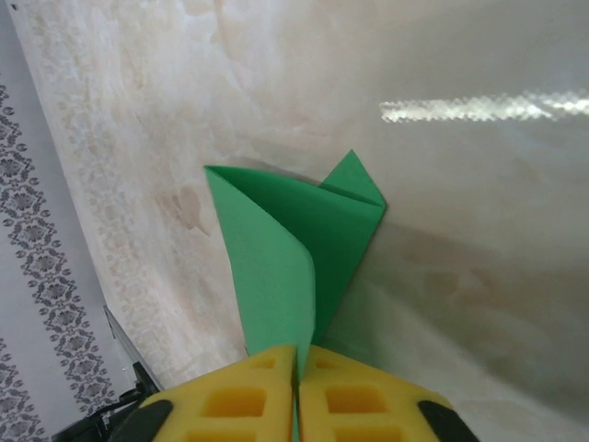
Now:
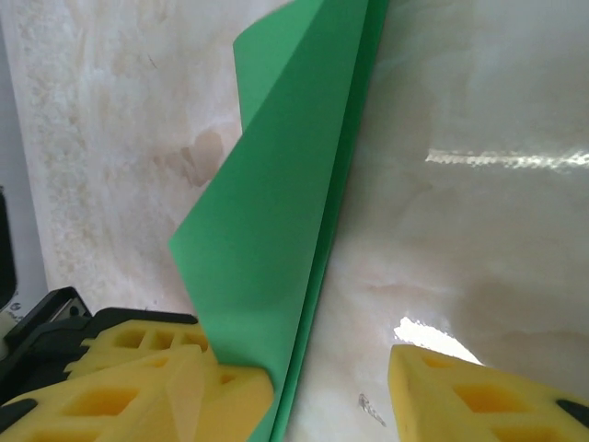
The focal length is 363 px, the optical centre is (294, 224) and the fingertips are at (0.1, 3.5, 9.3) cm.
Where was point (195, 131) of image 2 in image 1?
[179, 184]
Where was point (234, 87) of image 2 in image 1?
[198, 157]
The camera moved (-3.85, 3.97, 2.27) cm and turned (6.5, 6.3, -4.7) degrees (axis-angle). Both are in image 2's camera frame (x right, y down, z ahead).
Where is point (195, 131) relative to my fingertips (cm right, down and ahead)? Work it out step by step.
In image 1: (179, 184)
Lens distortion: small
With the camera's turn undone = (179, 184) rotated by (-6.5, -6.3, 4.7) degrees = (137, 213)
Parallax in y = 213 - 131 = 82 px
Pixels from centre = 213 - 224 = -11 px
Depth = (focal length * move down - pixels from centre * move ahead) / parallax = (363 * 3.97 - (-11) * 2.27) / 82 = (1441.11 - (-24.97)) / 82 = 1466.08 / 82 = 17.9 cm
Right of the camera = (x - centre x) * depth / focal length = (195 - 294) * 17.9 / 363 = -4.9 cm
Down from the camera = (y - centre y) * depth / focal length = (131 - 224) * 17.9 / 363 = -4.6 cm
From the fingertips = (right, down, depth) - fingertips = (-4.9, -4.6, 17.9) - (0.1, 3.5, 9.3) = (-5.0, -8.1, 8.6) cm
Is that point where the fingertips would close? no
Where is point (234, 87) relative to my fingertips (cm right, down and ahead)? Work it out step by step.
In image 1: (198, 157)
Lens distortion: small
With the camera's turn undone = (198, 157) rotated by (-6.5, -6.3, 4.7) degrees = (160, 188)
Parallax in y = 188 - 87 = 101 px
Pixels from centre = 188 - 224 = -36 px
Depth = (focal length * move down - pixels from centre * move ahead) / parallax = (363 * 3.97 - (-36) * 2.27) / 101 = (1441.11 - (-81.72)) / 101 = 1522.83 / 101 = 15.1 cm
Right of the camera = (x - centre x) * depth / focal length = (234 - 294) * 15.1 / 363 = -2.5 cm
Down from the camera = (y - centre y) * depth / focal length = (87 - 224) * 15.1 / 363 = -5.7 cm
From the fingertips = (right, down, depth) - fingertips = (-2.5, -5.7, 15.1) - (0.1, 3.5, 9.3) = (-2.6, -9.2, 5.8) cm
Is that point where the fingertips would close? no
